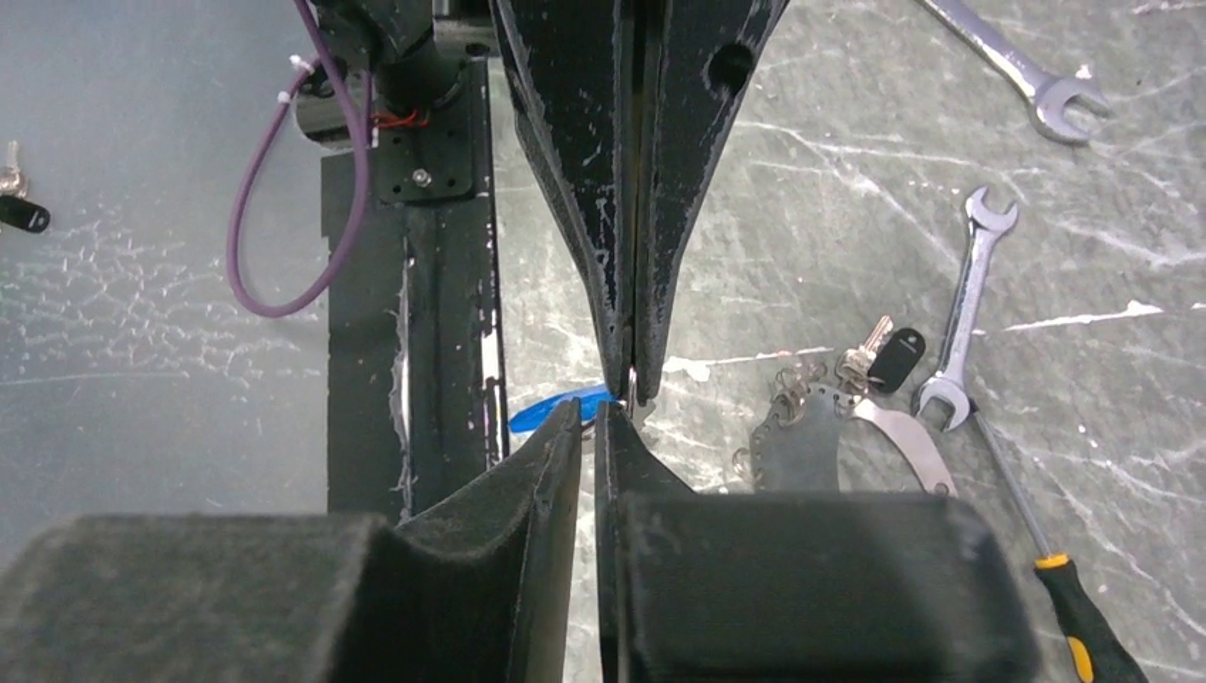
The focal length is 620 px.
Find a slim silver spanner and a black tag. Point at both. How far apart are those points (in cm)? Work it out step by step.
Slim silver spanner: pixel (1048, 91), depth ≈ 43.0 cm
Black tag: pixel (902, 352), depth ≈ 39.7 cm
Offset in the image plane ≈ 21.9 cm
Depth offset = 43.0 - 39.7 = 3.3 cm
Total distance = sqrt(offset in the image plane^2 + depth offset^2) = sqrt(21.9^2 + 3.3^2) = 22.1 cm
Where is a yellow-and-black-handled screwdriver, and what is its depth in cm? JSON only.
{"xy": [1053, 565], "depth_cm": 35.0}
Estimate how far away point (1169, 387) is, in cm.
38.4
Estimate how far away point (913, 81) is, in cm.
44.8
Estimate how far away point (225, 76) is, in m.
0.487
